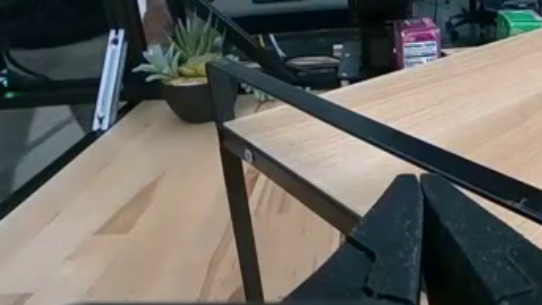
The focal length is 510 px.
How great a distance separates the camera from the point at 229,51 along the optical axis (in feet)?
2.651

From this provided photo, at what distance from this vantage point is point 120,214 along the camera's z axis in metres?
0.511

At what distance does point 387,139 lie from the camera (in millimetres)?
147

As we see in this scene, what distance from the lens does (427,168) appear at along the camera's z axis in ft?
0.427

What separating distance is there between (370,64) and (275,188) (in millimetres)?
301

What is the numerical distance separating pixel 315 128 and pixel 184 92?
447 mm

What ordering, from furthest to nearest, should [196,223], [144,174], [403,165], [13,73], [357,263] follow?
1. [13,73]
2. [144,174]
3. [196,223]
4. [403,165]
5. [357,263]

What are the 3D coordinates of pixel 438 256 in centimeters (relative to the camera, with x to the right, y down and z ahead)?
(2.7, 1.7, 8.2)

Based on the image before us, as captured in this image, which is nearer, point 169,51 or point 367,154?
point 367,154

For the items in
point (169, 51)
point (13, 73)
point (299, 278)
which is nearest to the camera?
point (299, 278)

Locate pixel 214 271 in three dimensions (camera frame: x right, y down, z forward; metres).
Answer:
(-0.040, 0.088, 0.411)

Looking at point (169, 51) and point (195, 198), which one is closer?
point (195, 198)

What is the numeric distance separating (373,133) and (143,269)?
0.314 metres

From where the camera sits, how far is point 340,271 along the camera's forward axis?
0.215 feet

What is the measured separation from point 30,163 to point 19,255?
0.206m

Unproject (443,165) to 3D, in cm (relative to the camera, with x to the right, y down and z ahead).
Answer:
(4.5, 0.4, 12.9)

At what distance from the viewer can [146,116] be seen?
74.7 cm

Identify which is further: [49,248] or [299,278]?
[49,248]

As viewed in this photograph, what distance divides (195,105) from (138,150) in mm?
89

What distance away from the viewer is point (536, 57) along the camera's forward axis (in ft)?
0.973

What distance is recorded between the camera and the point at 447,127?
22.8cm

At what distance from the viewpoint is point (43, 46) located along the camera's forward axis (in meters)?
0.925

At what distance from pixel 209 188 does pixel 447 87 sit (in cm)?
30.8
